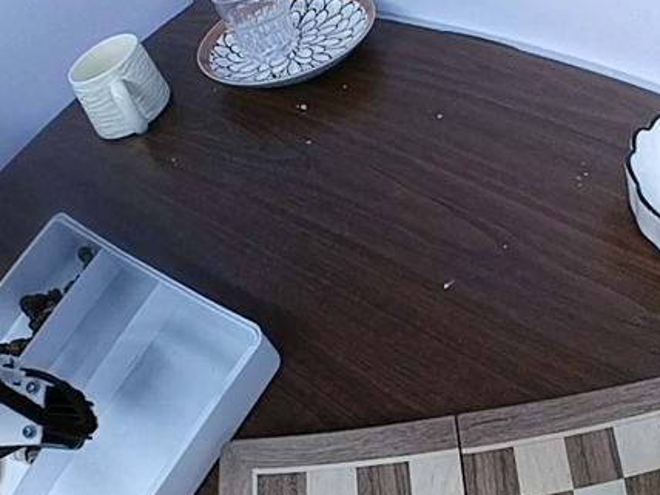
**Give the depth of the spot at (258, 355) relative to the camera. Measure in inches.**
approx. 12.7 inches

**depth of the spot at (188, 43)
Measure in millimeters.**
approx. 664 millimeters

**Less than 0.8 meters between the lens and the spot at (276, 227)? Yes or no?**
yes

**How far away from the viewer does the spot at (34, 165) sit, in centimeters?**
approx. 58.6 centimeters

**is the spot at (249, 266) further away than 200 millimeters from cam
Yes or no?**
yes

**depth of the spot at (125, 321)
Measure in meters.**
approx. 0.401 meters

